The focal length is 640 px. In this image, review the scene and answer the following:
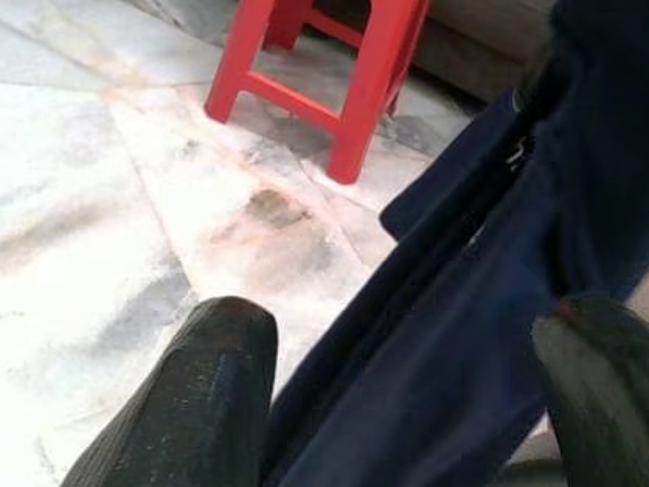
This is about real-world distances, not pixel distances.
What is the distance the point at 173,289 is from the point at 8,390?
0.917ft

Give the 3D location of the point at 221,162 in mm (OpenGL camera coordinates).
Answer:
(-196, 155, -1241)

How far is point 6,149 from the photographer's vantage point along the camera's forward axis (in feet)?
3.612

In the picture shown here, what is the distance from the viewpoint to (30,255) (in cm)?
99.3

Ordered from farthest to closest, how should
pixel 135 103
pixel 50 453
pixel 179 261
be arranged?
pixel 135 103 > pixel 179 261 > pixel 50 453

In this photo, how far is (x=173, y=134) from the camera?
4.074 feet

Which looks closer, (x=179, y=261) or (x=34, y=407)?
(x=34, y=407)

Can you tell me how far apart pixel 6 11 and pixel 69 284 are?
2.158 feet

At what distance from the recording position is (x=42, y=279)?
97.3 cm

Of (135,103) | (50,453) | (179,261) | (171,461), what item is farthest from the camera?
(135,103)

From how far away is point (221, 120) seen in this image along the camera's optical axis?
1308 mm

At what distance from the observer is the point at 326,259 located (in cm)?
118.4

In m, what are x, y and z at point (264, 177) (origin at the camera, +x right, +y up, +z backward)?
(-0.115, 0.127, -1.255)

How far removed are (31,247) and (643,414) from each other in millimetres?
1055

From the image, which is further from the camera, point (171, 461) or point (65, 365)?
point (65, 365)

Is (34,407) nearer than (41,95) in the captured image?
Yes

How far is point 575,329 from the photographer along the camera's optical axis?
8.4 cm

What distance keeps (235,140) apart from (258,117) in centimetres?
10.0

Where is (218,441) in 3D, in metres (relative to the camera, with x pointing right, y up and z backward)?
(-0.011, -0.020, -0.063)

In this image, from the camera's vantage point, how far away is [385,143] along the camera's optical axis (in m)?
1.461

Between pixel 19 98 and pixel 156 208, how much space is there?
1.071ft

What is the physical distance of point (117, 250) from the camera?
3.431ft

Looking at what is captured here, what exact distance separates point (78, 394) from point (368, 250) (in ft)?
1.937
